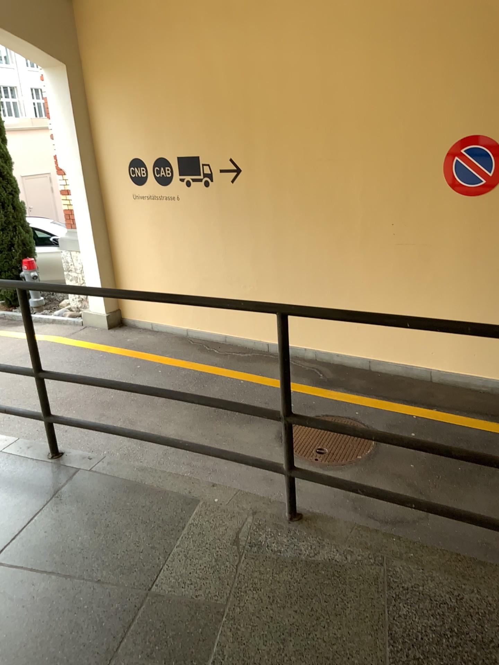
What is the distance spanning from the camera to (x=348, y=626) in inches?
70.7

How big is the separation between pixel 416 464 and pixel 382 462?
249mm

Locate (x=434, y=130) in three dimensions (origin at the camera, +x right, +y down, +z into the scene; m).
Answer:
(1.63, -1.72, 4.87)

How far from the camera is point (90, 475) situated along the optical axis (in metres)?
2.69

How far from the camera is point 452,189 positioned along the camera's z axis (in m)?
4.83

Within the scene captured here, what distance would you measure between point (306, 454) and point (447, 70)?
336cm

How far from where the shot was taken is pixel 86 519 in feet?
7.76

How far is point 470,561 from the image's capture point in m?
2.04

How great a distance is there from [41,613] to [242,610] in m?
0.70

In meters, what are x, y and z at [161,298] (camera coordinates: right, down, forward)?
(-0.36, -0.11, 2.26)

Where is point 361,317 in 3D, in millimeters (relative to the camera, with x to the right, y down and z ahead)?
(412, -30, 2020)

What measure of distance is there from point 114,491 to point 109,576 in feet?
1.74

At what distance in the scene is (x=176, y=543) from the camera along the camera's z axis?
2.21 metres

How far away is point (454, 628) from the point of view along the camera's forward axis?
176 cm

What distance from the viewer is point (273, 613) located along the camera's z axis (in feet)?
6.10

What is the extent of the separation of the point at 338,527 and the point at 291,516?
0.20 m

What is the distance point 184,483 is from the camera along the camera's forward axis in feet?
8.55
